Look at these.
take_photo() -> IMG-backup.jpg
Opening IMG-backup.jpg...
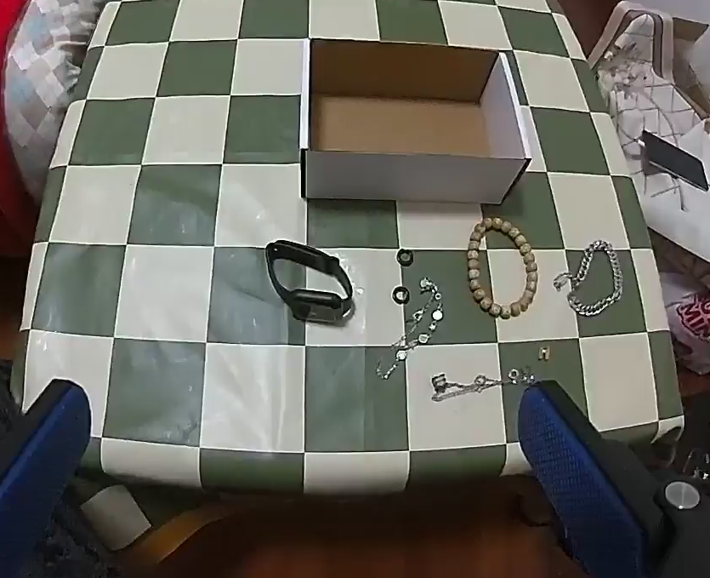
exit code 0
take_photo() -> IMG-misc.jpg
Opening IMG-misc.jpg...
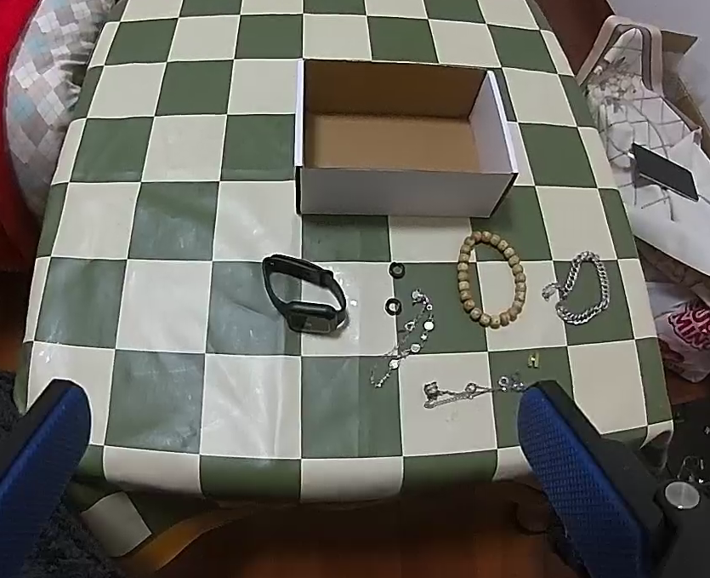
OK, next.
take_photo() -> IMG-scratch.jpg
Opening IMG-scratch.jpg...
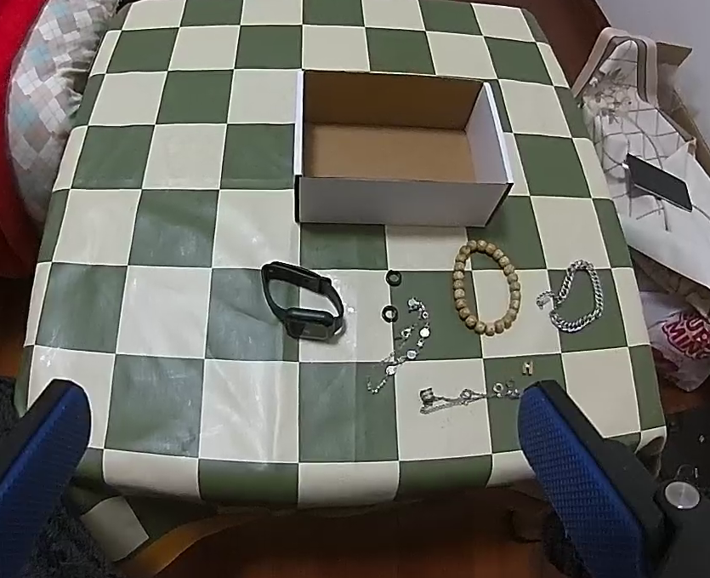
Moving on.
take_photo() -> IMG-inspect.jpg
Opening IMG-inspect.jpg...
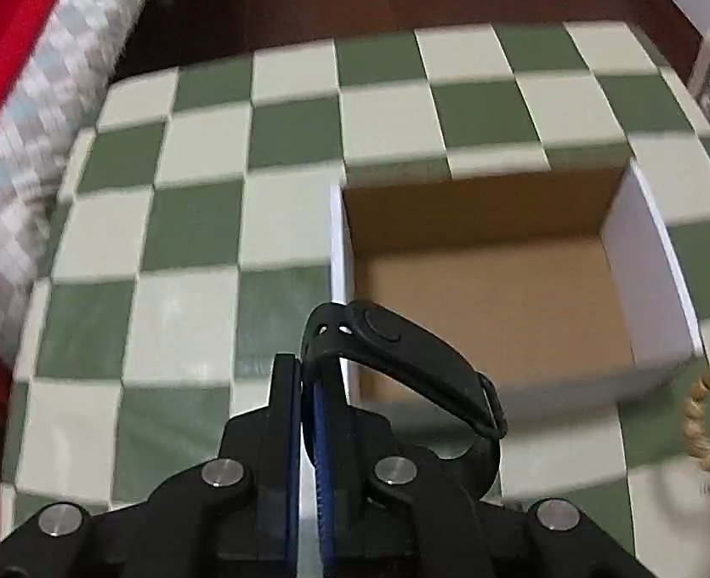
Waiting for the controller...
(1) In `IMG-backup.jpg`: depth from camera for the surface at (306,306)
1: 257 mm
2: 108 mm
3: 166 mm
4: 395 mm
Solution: 4
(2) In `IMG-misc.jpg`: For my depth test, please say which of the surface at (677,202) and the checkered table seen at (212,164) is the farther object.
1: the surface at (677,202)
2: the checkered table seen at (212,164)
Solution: 1
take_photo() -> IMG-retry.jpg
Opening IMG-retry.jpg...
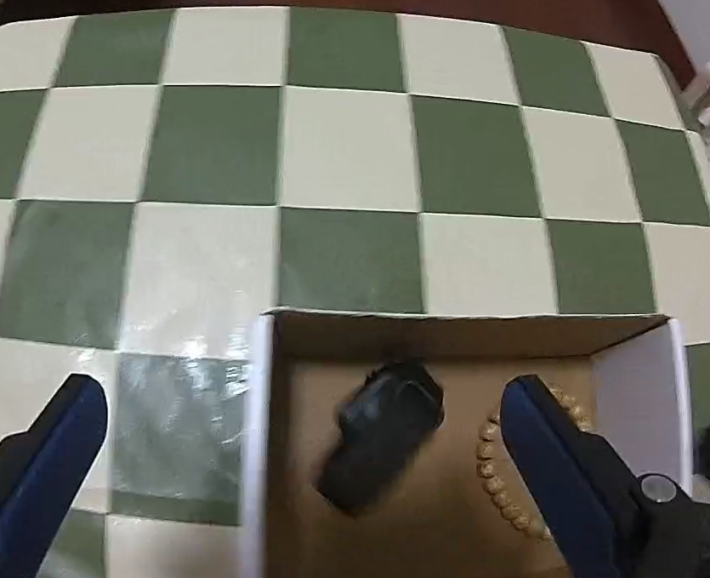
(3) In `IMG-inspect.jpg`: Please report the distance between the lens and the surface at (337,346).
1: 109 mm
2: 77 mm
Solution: 1
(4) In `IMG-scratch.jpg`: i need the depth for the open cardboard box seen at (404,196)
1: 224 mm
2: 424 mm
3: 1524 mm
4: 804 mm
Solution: 2
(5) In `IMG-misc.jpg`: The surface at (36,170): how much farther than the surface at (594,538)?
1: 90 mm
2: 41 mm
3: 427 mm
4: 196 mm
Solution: 3
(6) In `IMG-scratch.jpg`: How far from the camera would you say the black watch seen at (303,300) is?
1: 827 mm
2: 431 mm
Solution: 2
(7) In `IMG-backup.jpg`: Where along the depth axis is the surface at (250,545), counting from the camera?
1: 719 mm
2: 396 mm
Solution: 1
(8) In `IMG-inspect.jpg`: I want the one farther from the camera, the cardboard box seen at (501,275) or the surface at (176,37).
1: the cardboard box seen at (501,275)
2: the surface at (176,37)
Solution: 2
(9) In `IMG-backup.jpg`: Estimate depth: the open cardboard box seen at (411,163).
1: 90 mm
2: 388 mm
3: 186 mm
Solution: 2
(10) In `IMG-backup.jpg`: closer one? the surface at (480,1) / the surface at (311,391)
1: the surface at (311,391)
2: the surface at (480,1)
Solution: 1
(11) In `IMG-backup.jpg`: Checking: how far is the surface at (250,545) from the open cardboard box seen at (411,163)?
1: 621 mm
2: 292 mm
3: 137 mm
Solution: 1
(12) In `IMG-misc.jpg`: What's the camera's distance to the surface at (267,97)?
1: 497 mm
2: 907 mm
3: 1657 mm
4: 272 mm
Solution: 1
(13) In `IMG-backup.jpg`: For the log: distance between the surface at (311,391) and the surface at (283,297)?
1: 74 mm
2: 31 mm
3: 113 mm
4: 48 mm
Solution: 1
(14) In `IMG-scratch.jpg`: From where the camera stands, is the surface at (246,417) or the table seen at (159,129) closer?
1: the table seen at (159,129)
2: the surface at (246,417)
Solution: 2
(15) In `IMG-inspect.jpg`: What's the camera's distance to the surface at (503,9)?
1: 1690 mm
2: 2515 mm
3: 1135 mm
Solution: 3
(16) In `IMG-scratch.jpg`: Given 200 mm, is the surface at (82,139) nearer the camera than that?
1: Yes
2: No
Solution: 2
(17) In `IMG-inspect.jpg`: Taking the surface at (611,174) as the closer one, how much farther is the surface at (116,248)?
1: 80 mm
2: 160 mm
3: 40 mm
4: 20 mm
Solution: 1
